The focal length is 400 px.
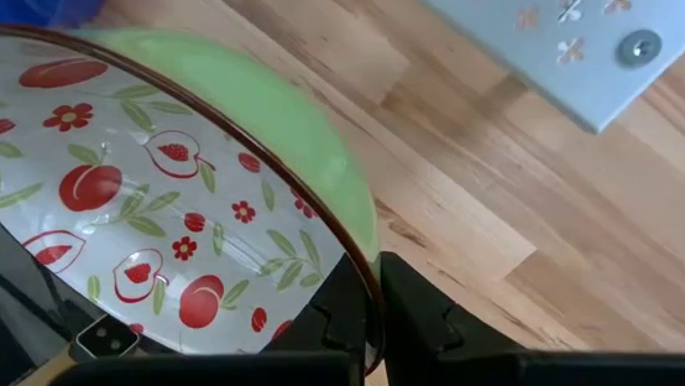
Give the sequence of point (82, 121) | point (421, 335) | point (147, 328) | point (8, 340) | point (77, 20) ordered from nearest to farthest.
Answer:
point (421, 335) < point (82, 121) < point (147, 328) < point (77, 20) < point (8, 340)

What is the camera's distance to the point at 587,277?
0.883 feet

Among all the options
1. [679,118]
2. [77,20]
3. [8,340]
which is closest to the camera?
[679,118]

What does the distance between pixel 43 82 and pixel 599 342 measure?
341 mm

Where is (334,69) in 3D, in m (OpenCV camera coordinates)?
(-0.006, -0.084, 0.276)

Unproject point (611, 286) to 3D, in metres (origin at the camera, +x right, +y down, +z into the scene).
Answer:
(0.179, 0.062, 0.266)

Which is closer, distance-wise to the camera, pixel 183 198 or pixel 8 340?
pixel 183 198

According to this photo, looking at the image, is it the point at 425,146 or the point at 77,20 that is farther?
the point at 77,20

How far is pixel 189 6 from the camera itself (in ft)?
0.957

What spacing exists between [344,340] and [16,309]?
8.321 ft

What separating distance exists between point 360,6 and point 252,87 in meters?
0.199

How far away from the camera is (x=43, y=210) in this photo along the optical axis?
0.130 metres

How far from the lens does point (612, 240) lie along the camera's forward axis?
25.8cm

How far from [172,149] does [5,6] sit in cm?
29.7

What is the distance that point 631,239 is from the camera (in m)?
0.255

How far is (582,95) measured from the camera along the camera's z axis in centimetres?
11.9

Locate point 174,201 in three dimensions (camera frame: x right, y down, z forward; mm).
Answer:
(-61, 3, 144)

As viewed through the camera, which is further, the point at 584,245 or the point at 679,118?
the point at 584,245

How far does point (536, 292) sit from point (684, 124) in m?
0.134

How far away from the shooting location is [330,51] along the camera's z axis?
27.3 cm

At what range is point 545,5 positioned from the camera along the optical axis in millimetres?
115

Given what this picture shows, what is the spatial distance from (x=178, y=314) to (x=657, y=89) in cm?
27.2

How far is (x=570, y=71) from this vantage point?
0.118 metres
